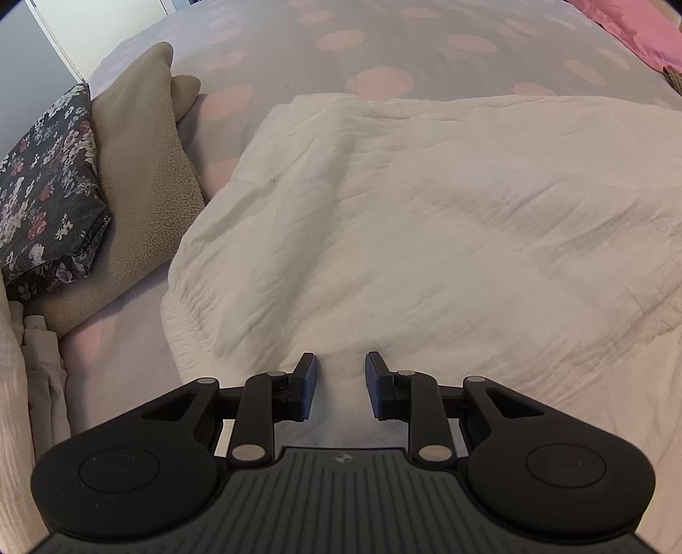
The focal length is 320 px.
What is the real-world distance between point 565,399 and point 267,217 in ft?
0.732

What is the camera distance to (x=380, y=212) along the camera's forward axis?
0.214 meters

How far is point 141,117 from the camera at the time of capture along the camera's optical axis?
0.671 feet

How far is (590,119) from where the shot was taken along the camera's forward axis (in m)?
0.236

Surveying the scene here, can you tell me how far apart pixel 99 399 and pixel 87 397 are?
0.74 inches

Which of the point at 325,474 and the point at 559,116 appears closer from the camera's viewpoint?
the point at 325,474

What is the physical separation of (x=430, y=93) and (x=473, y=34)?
21.4 cm

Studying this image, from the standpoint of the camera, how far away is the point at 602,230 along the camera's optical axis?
186 millimetres

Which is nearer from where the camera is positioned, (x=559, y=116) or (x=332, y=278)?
(x=332, y=278)

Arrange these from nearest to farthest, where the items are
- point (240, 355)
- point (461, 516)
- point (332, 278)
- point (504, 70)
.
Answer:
point (461, 516) < point (240, 355) < point (332, 278) < point (504, 70)

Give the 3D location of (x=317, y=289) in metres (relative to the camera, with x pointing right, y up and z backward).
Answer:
(-0.016, 0.000, -0.198)

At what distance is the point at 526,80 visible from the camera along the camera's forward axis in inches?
10.54

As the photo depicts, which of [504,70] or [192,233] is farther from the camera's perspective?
[504,70]

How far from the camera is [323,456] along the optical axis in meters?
0.062

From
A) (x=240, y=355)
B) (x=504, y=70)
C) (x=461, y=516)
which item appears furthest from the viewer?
(x=504, y=70)

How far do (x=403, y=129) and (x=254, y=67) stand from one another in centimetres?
25.0

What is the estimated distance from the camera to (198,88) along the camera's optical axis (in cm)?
30.3

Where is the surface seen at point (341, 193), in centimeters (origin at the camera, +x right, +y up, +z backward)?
(-0.2, 6.9, -22.1)

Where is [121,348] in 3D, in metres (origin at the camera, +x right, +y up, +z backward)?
(-0.173, -0.046, -0.201)

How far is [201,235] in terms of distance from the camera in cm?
18.8

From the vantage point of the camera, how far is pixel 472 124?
24.1 cm

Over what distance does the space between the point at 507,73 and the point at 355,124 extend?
0.739 feet

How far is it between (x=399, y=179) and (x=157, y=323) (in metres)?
0.207
